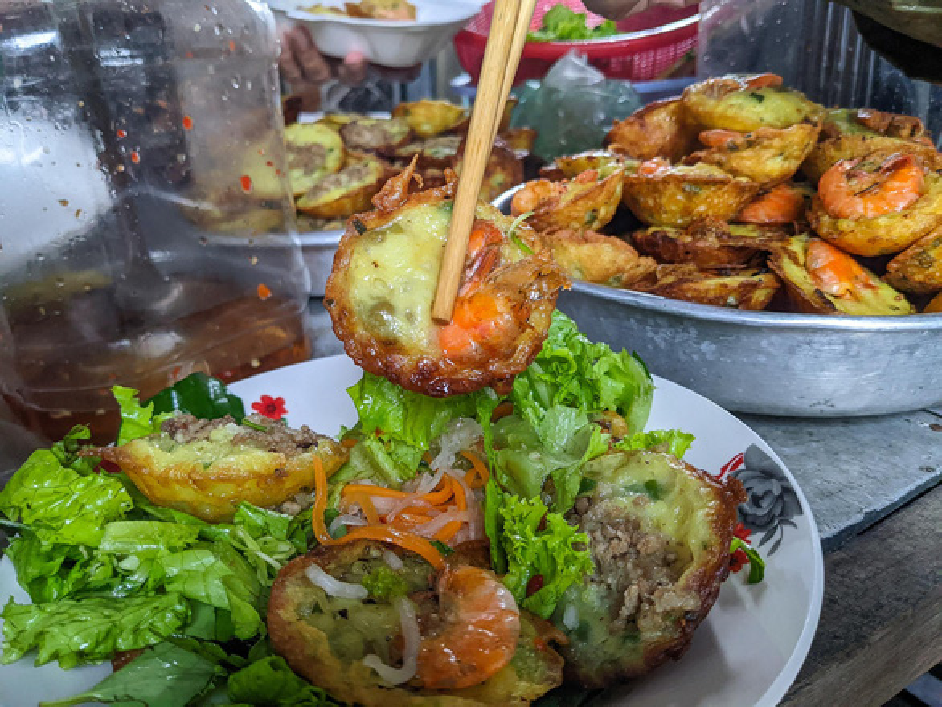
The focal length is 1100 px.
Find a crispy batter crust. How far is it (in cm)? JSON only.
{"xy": [221, 474], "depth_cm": 31.1}
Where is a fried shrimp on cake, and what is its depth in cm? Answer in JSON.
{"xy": [407, 630], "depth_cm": 26.5}
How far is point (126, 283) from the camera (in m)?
0.435
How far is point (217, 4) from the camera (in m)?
0.441
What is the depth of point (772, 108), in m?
0.453
